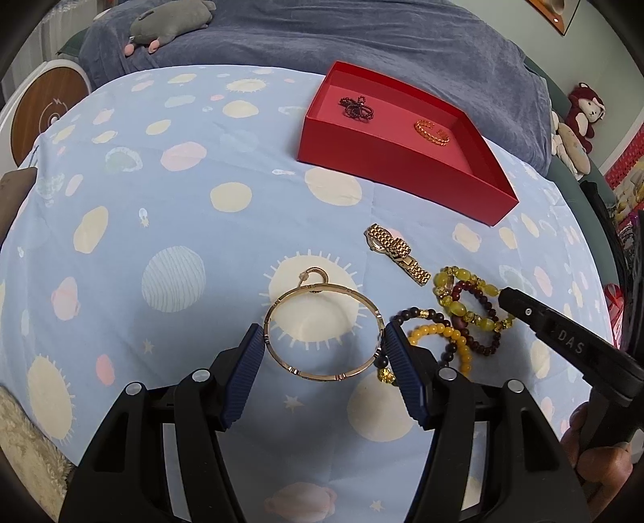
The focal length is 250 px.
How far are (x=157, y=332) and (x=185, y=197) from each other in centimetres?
11.0

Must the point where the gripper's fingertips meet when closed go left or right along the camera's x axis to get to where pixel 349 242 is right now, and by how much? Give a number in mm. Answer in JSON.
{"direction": "right", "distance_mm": 21}

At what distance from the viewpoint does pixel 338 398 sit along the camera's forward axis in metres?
0.132

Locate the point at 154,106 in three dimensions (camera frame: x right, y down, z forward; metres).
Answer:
(-0.237, -0.220, 0.237)

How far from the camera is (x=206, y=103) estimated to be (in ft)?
0.826

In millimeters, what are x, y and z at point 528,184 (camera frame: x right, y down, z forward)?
(445, -168, 377)

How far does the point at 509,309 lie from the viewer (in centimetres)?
15.4

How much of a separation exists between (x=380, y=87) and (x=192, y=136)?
0.998 ft

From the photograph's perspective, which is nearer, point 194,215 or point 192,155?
point 194,215

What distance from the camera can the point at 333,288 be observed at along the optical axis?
0.160 meters

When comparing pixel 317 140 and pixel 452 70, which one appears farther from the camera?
pixel 452 70

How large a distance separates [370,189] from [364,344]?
0.141 m

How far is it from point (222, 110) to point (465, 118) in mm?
381

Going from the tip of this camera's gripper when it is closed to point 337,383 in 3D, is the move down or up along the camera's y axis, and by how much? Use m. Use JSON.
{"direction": "down", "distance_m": 0.038}

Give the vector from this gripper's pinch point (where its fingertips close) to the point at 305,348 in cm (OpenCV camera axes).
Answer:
(-1.0, 1.7, 1.3)

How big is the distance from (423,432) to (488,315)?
0.394 ft

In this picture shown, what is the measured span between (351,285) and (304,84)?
344 millimetres

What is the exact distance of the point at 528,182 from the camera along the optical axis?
38.0cm

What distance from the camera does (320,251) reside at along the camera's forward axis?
0.178 metres

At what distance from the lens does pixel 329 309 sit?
0.521 feet

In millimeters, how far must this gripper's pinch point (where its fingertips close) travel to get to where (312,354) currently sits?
25

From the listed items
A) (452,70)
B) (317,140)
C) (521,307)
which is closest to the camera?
(521,307)

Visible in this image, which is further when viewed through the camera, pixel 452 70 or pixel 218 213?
pixel 452 70

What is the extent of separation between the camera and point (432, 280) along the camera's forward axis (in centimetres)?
18.9

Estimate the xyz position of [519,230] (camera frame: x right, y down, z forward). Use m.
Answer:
(0.281, -0.045, 0.269)

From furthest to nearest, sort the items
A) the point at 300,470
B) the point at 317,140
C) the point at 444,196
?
1. the point at 444,196
2. the point at 317,140
3. the point at 300,470

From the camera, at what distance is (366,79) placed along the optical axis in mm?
320
